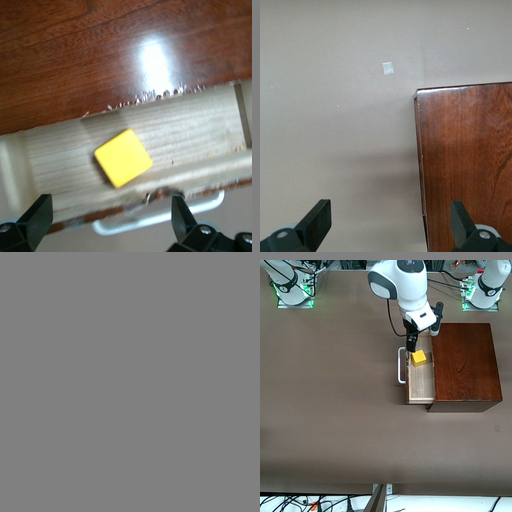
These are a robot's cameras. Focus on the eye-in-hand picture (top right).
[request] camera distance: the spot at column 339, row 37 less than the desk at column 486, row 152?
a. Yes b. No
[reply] b.
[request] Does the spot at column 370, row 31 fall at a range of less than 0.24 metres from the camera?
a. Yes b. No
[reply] b.
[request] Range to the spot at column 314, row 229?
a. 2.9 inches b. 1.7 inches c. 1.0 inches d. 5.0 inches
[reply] d.
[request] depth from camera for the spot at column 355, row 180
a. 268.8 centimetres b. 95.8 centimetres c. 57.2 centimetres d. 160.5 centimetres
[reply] c.
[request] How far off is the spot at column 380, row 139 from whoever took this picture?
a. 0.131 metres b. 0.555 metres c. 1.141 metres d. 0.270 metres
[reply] b.
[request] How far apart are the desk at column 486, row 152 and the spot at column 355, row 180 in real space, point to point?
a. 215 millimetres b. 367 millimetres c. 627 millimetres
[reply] b.
